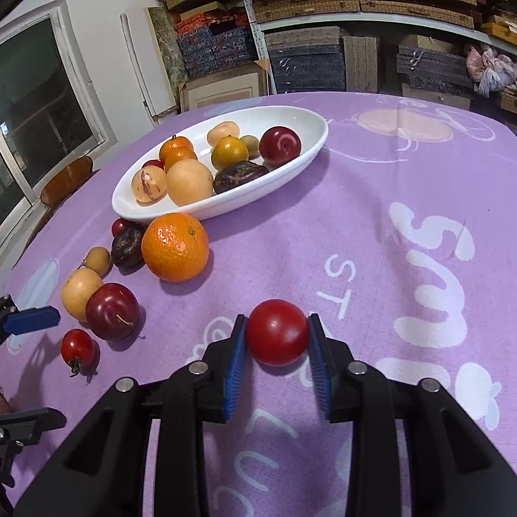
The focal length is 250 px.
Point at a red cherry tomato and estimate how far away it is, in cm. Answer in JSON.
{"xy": [276, 331], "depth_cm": 10.7}
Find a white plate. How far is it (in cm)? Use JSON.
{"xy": [255, 121], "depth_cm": 31.4}
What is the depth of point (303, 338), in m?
0.110
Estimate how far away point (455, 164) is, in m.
0.211
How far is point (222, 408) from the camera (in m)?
0.064
